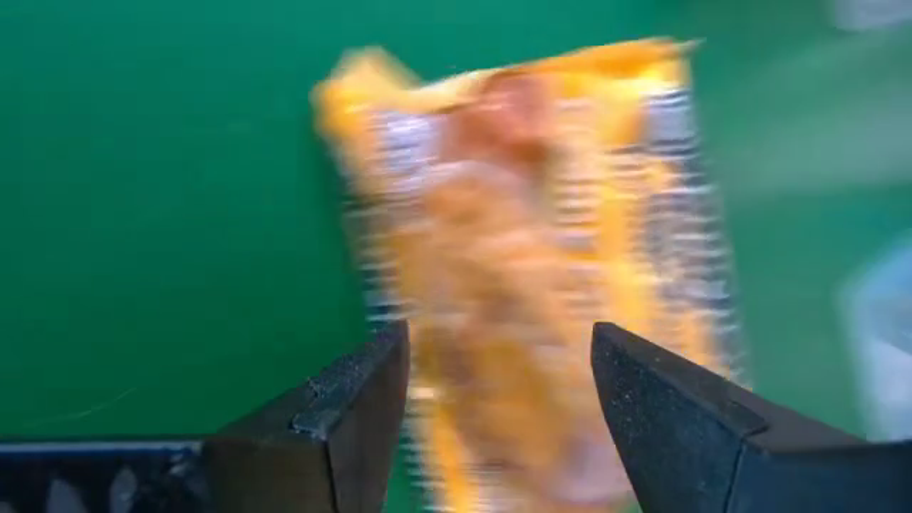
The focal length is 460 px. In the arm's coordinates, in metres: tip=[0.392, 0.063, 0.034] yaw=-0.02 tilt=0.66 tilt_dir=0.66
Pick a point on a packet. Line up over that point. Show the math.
Packet: at (527, 214)
Where the gripper would land: (502, 341)
Error right in the picture ~ 0.003 m
Error up in the picture ~ 0.029 m
Picture right, in the arm's axes = (cos(yaw), sin(yaw)) = (cos(-0.02), sin(-0.02)) = (1.000, -0.020)
Picture up, in the arm's axes = (-sin(yaw), cos(yaw)) = (0.020, 1.000)
Move = error right * picture right + error up * picture up = 0.003 * (1.000, -0.020) + 0.029 * (0.020, 1.000) = (0.004, 0.029) m
Goal = tip + move = (0.392, 0.063) + (0.004, 0.029) = (0.396, 0.092) m
Distance to move = sqrt(0.004**2 + 0.029**2) = 0.029 m
Lined up before moving (within 0.02 m)? 0.029 >= 0.02, so no
